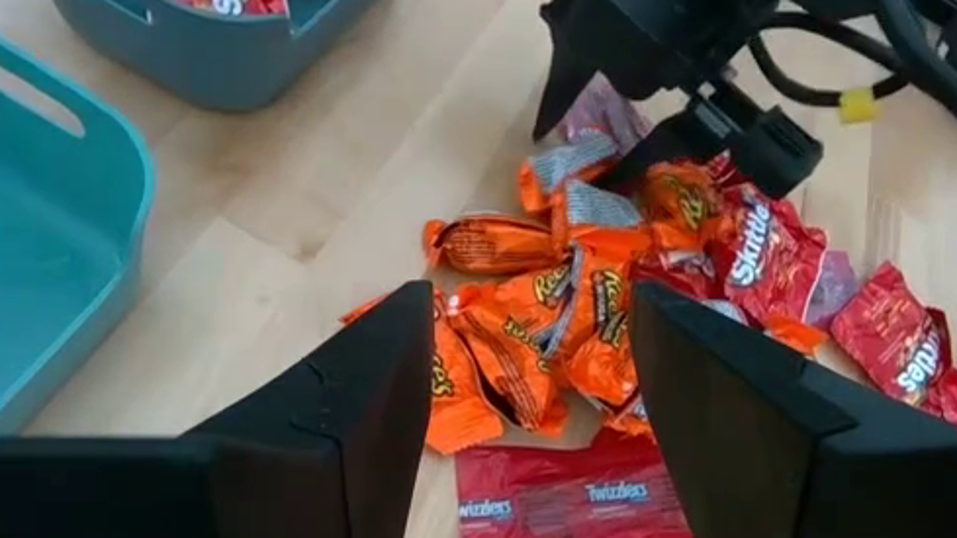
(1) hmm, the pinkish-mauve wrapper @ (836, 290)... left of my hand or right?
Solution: right
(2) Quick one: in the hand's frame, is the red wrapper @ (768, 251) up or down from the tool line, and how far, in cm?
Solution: down: 9 cm
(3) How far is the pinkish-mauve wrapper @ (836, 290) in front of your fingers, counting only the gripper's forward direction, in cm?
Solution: about 24 cm
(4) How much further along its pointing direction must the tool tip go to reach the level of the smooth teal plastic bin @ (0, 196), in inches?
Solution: about 6 in
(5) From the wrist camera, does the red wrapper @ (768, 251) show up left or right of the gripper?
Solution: right
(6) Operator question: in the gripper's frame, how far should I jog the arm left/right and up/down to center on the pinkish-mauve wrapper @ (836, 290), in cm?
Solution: right: 20 cm and down: 12 cm
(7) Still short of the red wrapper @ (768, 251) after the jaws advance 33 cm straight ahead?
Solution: no
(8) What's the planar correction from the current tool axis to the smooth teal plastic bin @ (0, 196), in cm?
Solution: left: 21 cm and down: 3 cm
